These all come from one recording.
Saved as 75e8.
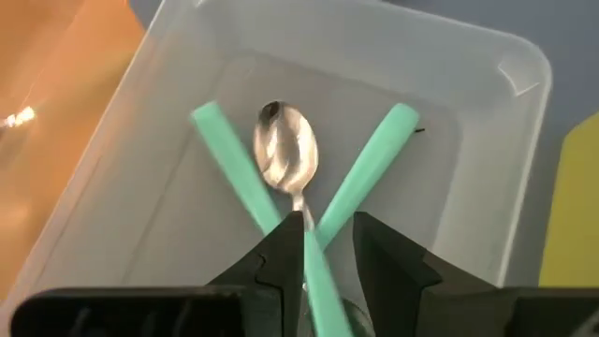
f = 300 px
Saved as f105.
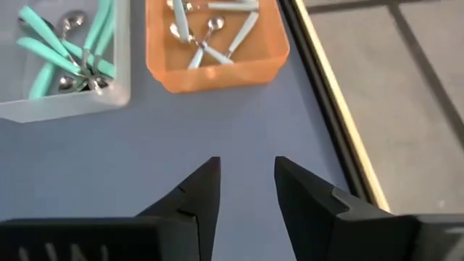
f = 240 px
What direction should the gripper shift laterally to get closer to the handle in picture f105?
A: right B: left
B
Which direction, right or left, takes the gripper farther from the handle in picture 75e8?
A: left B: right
A
